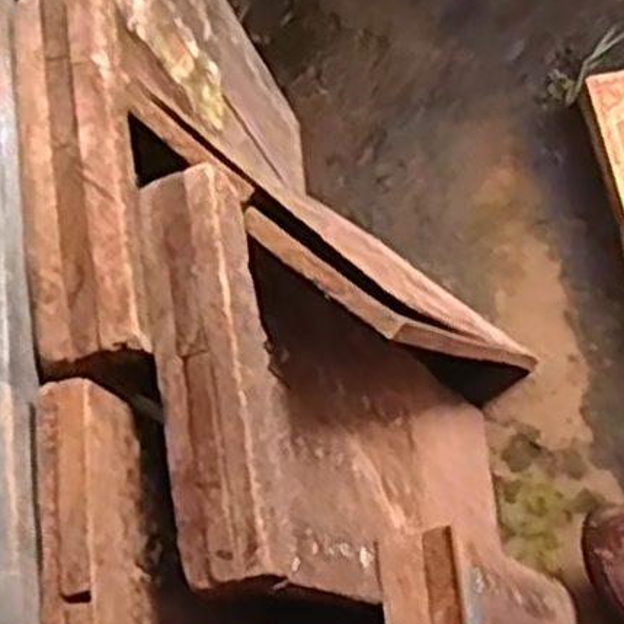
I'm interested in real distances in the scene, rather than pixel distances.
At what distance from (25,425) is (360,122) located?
0.852 meters

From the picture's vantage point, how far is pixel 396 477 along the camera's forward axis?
1.041 meters

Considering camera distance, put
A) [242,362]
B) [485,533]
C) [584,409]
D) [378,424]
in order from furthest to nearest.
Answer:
[584,409]
[485,533]
[378,424]
[242,362]

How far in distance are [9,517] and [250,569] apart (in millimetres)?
150

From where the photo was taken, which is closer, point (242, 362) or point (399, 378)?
point (242, 362)

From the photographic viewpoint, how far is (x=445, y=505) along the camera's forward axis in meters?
1.180

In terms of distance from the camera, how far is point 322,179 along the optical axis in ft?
4.743

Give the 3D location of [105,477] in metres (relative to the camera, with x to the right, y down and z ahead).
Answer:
(-0.135, 0.109, 0.695)

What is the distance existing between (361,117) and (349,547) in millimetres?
732

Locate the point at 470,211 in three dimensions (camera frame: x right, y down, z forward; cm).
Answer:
(22.4, -14.1, 146.9)

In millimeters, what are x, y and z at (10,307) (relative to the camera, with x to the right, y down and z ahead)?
(-201, -2, 724)

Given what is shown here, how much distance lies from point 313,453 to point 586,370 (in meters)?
0.728

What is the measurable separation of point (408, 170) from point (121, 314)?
80.4 centimetres

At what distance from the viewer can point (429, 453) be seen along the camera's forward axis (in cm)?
117.2

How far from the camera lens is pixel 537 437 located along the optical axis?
143.0 cm

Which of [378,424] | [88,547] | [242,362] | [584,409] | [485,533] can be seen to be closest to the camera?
[88,547]

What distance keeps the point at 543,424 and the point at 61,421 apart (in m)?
0.893

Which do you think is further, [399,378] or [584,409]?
[584,409]

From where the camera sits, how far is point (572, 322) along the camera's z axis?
1.476 m

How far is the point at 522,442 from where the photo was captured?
4.694 ft

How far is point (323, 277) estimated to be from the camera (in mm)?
761

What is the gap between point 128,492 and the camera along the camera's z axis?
2.359 ft

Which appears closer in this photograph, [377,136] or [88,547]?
[88,547]
